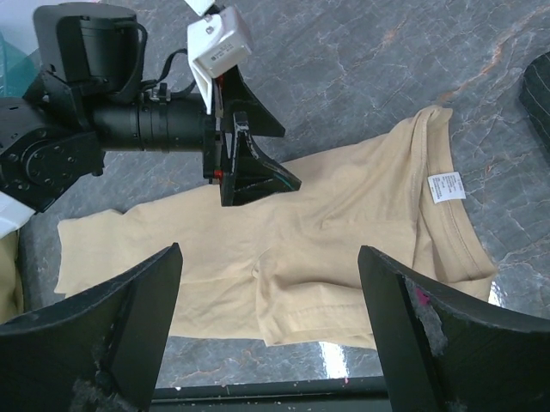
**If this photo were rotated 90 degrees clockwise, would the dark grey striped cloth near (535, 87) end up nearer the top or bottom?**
Bottom

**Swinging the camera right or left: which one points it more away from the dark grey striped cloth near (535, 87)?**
Left

